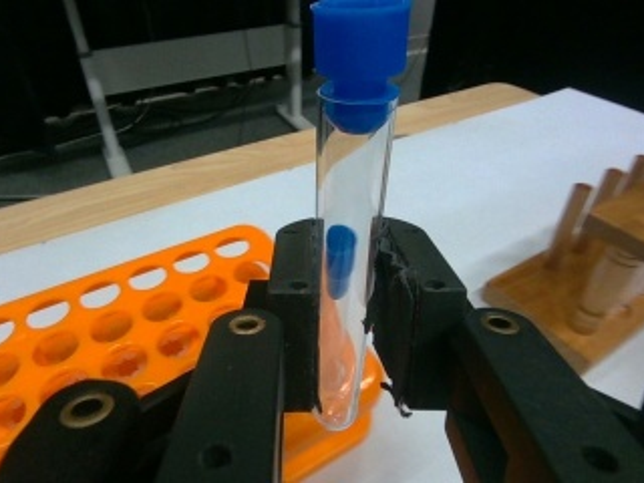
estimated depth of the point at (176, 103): 2009 mm
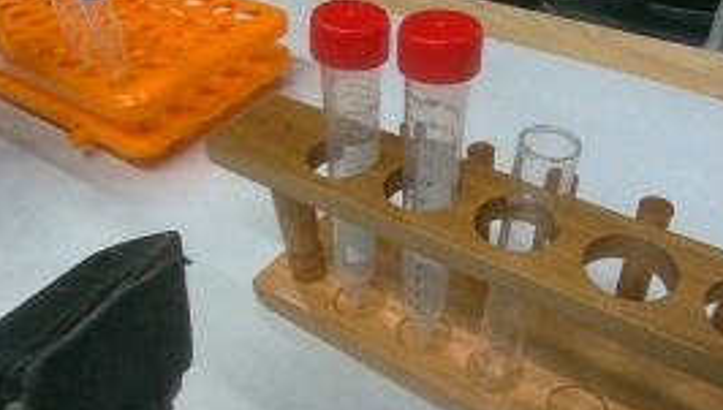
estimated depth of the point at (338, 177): 180 mm
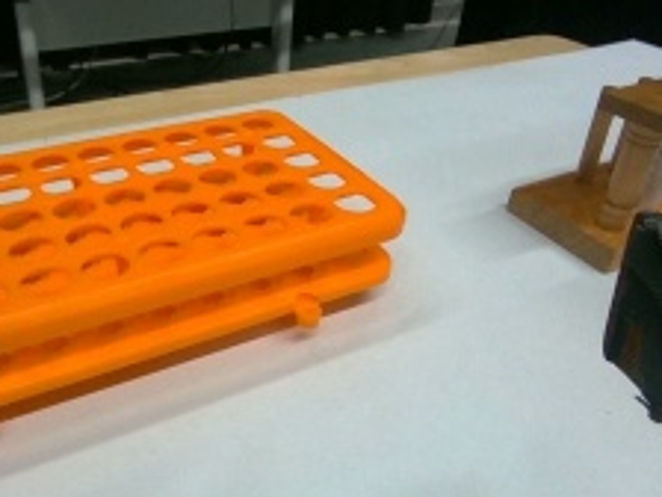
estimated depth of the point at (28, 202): 260 mm
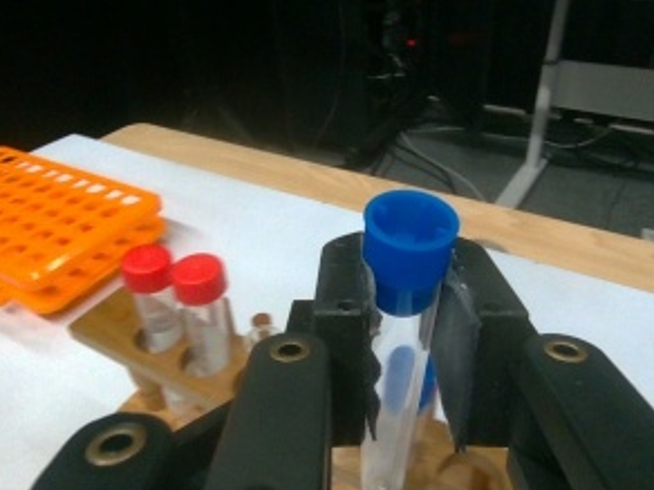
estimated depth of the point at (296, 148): 1765 mm
